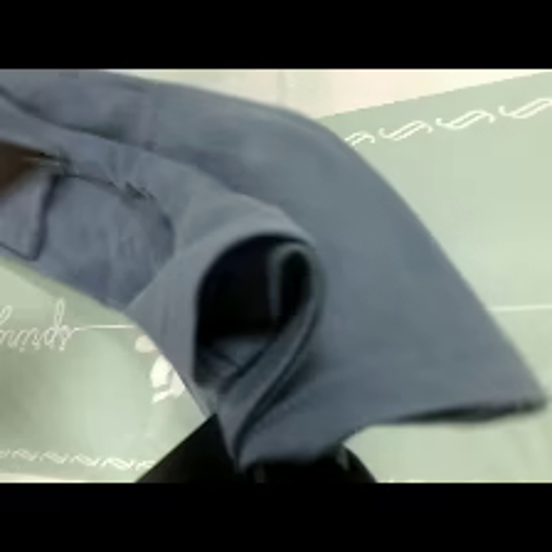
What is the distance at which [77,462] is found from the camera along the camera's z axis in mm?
495

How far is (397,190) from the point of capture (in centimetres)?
36.6

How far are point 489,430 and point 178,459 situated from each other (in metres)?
0.277

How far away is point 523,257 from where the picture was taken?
0.340 metres

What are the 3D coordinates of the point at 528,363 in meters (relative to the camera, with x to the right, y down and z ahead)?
(0.175, 0.034, 0.343)

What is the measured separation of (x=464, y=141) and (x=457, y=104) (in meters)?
0.023

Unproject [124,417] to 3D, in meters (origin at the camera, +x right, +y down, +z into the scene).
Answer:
(-0.096, 0.093, 0.472)

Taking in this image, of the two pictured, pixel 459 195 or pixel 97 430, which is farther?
pixel 97 430

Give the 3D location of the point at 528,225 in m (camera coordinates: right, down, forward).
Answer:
(0.172, -0.048, 0.337)

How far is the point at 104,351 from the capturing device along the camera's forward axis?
477 mm

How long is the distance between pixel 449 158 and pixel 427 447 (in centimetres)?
18.6

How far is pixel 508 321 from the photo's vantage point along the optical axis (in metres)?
0.347

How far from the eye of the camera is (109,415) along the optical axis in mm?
478

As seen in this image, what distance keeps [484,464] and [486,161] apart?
0.619 feet

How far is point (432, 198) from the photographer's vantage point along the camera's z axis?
357 millimetres

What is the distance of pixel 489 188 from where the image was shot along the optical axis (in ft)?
1.127

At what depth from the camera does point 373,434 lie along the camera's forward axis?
15.32 inches

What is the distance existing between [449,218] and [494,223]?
0.026 meters

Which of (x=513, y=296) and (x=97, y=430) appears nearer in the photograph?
(x=513, y=296)

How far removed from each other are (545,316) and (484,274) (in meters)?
0.042
